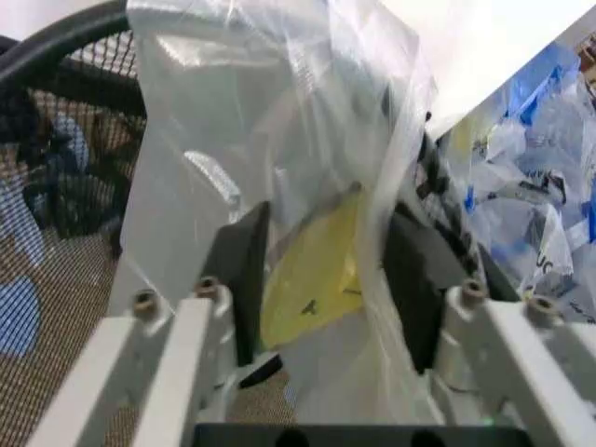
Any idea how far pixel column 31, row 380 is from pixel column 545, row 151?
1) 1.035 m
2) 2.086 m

1) 1.035 m

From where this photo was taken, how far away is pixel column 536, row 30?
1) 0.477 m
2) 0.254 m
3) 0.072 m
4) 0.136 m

1) 0.477 m

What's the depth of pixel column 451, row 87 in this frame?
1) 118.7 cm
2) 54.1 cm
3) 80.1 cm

2) 54.1 cm

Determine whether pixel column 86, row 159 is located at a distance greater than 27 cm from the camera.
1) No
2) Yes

2) Yes

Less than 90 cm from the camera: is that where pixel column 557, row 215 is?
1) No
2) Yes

2) Yes

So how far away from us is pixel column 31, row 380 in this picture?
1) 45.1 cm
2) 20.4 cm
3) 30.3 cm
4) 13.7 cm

3) 30.3 cm

